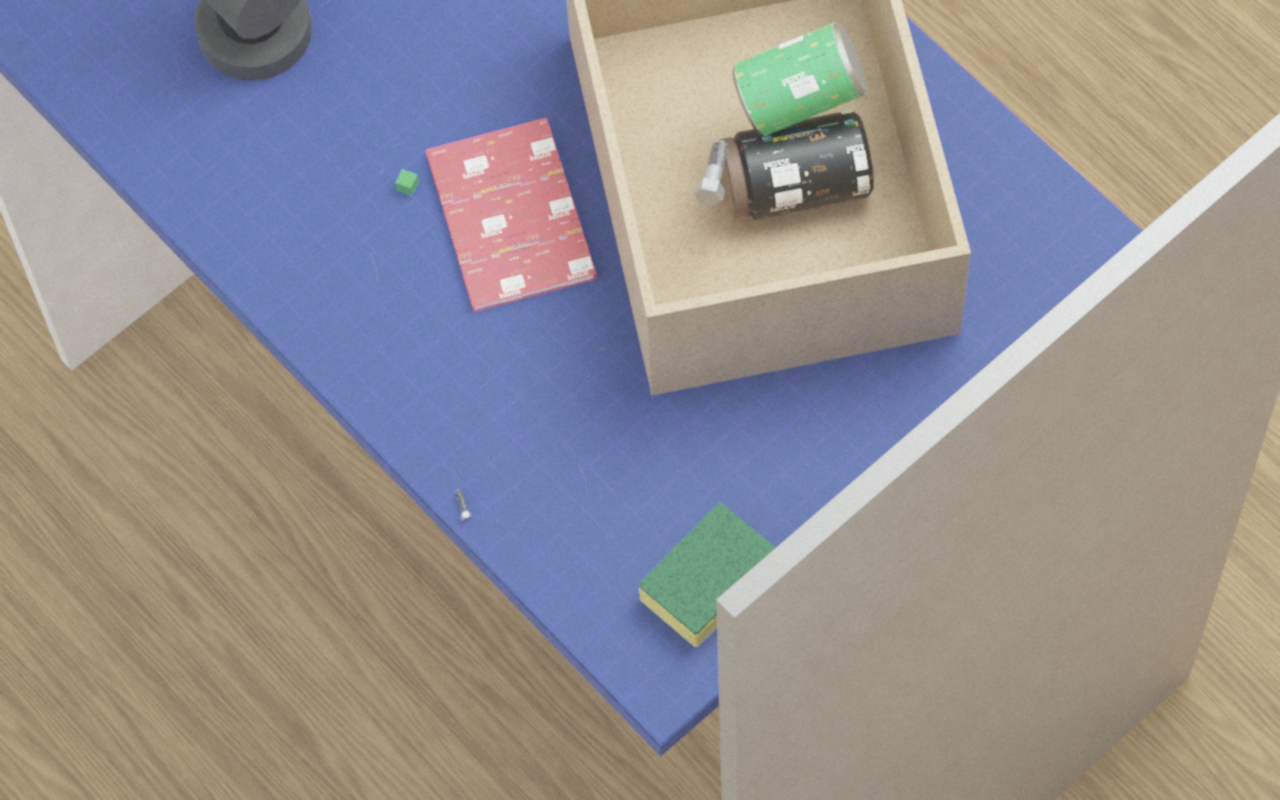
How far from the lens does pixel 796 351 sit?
3.427 metres

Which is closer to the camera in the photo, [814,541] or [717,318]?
[814,541]

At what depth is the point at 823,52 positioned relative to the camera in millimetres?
3401

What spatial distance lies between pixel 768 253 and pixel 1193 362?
48.1cm

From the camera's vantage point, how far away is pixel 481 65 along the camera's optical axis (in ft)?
11.824

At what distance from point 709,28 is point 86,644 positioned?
1204mm

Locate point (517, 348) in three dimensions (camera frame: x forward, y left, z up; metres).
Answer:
(3.474, 0.117, 0.049)

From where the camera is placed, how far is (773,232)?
3514 mm

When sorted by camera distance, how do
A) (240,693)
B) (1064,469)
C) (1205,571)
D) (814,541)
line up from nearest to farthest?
1. (814,541)
2. (1064,469)
3. (1205,571)
4. (240,693)

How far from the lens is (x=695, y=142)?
3.558 m

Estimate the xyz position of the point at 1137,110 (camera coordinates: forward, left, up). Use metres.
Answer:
(4.571, -0.623, 0.363)

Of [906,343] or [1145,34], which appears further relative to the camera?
[1145,34]

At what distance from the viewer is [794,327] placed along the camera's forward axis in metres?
3.379

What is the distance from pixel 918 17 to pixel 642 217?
1206 millimetres

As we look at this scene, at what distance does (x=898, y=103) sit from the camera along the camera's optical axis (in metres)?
3.508

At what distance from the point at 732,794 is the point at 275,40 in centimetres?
92.6

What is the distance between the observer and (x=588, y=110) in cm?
355.2
